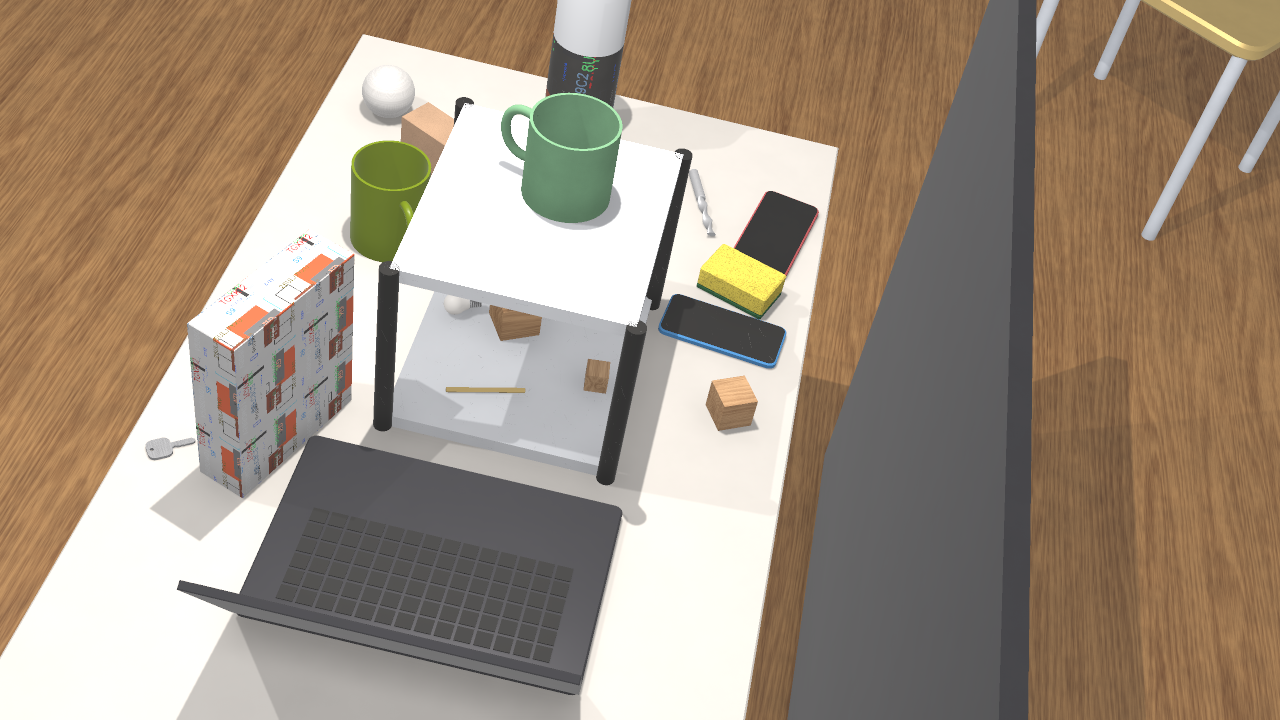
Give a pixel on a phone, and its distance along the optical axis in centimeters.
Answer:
(722, 331), 177.9 centimeters

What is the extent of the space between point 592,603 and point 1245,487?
1.545 meters

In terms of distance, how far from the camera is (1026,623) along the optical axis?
3.557ft

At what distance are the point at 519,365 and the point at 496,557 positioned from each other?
0.258 meters

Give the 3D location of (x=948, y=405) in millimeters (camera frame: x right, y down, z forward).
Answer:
(300, 44, 1495)

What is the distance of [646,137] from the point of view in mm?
2024

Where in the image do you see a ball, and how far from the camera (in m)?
(388, 91), 1.923 m

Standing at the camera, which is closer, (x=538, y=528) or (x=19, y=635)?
(x=19, y=635)

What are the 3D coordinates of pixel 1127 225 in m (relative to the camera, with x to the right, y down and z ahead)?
(0.968, -0.267, 3.054)

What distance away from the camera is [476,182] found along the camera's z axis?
1562 millimetres

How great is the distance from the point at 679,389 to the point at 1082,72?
205.3cm

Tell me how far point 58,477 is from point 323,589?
976 mm

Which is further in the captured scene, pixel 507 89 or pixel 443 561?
pixel 507 89

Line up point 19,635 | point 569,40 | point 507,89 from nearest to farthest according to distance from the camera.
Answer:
point 19,635 < point 569,40 < point 507,89

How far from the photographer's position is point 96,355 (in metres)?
2.425

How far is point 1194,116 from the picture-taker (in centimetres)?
336.0

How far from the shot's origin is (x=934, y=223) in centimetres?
189.5

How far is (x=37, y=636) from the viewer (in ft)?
4.549

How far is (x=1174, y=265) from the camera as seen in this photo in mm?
2988
